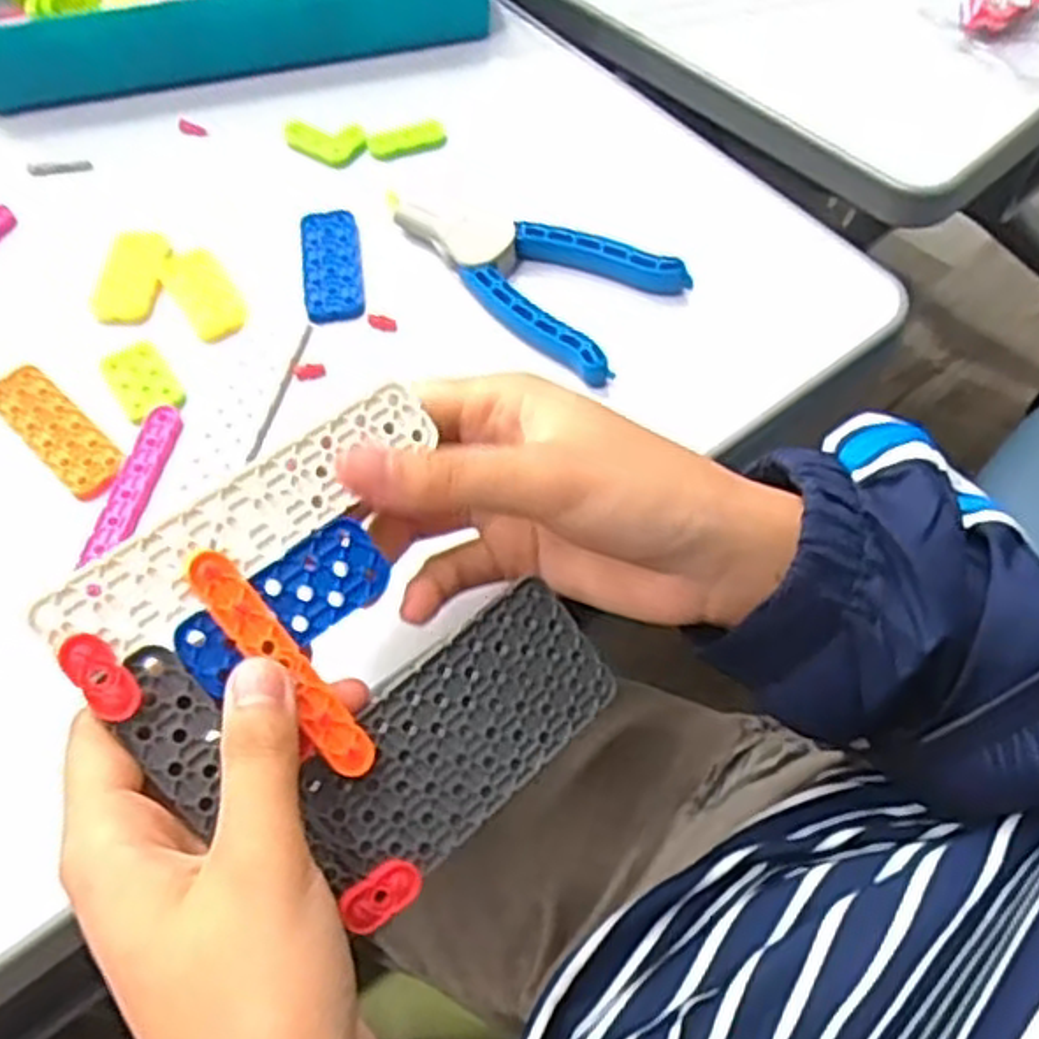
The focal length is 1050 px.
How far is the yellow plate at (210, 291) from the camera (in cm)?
45.6
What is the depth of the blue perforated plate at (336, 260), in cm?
46.3
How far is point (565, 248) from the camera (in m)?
0.44
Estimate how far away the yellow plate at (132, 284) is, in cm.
45.8
